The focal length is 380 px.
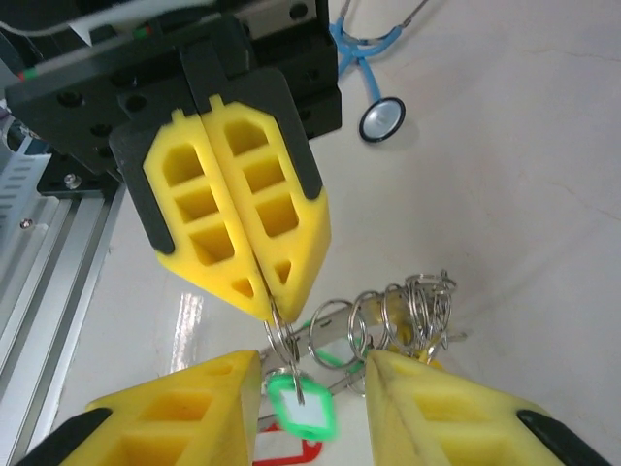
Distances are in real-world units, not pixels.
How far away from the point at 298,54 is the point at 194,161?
0.183 feet

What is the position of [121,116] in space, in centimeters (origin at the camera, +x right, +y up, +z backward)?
(-5.9, 3.7, -12.0)

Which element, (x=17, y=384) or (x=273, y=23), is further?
(x=17, y=384)

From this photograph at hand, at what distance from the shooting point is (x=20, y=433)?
23.7cm

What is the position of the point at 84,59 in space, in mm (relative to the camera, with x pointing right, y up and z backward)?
(-62, 48, -104)

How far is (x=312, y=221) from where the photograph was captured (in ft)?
0.35

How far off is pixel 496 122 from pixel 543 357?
8.35 inches

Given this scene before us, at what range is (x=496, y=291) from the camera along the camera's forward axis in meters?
0.26

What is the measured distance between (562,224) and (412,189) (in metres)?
0.11

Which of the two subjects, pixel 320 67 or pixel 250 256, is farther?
pixel 320 67

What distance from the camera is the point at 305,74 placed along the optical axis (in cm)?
13.9

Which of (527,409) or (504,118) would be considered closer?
(527,409)

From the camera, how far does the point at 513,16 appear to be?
0.43 m

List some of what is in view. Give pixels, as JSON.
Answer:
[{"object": "green tag", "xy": [301, 410]}]

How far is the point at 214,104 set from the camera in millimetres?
106

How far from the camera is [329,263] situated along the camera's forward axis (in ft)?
0.93

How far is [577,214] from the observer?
29.2 centimetres

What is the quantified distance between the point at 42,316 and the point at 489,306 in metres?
0.32
